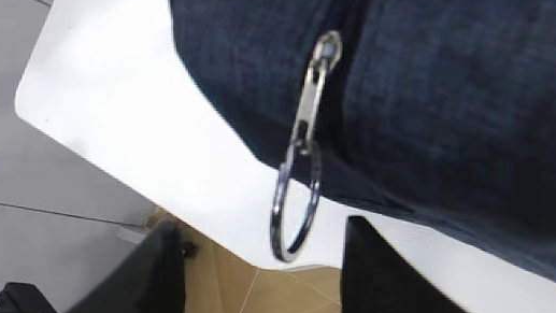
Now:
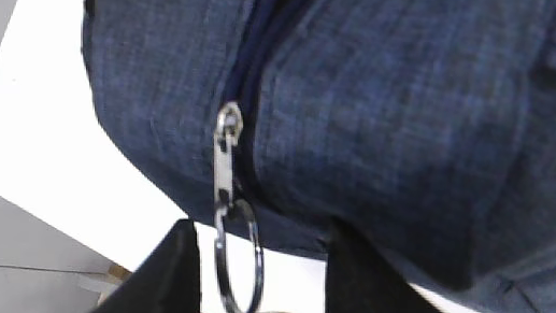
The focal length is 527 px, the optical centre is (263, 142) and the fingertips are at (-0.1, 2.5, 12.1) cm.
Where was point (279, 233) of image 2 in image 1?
[343, 182]
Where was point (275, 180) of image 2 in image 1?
[365, 117]
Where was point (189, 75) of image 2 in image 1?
[283, 4]
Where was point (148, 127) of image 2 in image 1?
[230, 56]
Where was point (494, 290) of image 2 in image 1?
out of view
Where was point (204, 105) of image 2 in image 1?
[299, 35]
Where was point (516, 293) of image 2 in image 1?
out of view
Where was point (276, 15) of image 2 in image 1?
out of view
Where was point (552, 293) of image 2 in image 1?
out of view
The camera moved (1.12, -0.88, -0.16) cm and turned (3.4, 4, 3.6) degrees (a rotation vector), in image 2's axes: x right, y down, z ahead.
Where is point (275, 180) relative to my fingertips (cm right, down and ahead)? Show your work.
Same point in image 1: (365, 117)
Lens distortion: small
With the camera's turn undone = (365, 117) rotated by (-3.4, -4, -3.6) degrees = (326, 143)
Shift in x = 326 - 275 = 51 px
Pixels from centre = 326 - 263 = 63 px
Depth = (focal length × move right - pixels from centre × move ahead) / shift = (527 × 1.12 - 63 × (-0.16)) / 51 = (590.24 - (-10.08)) / 51 = 600.32 / 51 = 11.8 cm
Right of the camera = (x - centre x) × depth / focal length = (275 - 263) × 11.8 / 527 = 0.3 cm
Down from the camera = (y - centre y) × depth / focal length = (180 - 142) × 11.8 / 527 = 0.9 cm
Offset = (right, down, depth) - fingertips = (0.3, 0.9, 11.8) - (-0.1, 2.5, 12.1) = (0.4, -1.6, -0.3) cm
Between the fingers? maybe
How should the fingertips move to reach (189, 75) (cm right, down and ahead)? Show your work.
Same point in image 1: (283, 4)
Lens distortion: small
With the camera's turn undone = (283, 4) rotated by (-3.4, -4, -3.6) degrees = (239, 37)
Shift in x = 239 - 189 = 50 px
Pixels from centre = 239 - 263 = -24 px
Depth = (focal length × move right - pixels from centre × move ahead) / shift = (527 × 1.12 - (-24) × (-0.16)) / 50 = (590.24 - 3.84) / 50 = 586.4 / 50 = 11.7 cm
Right of the camera = (x - centre x) × depth / focal length = (189 - 263) × 11.7 / 527 = -1.6 cm
Down from the camera = (y - centre y) × depth / focal length = (75 - 142) × 11.7 / 527 = -1.5 cm
Offset = (right, down, depth) - fingertips = (-1.6, -1.5, 11.7) - (-0.1, 2.5, 12.1) = (-1.5, -4.0, -0.4) cm
Between the fingers? no
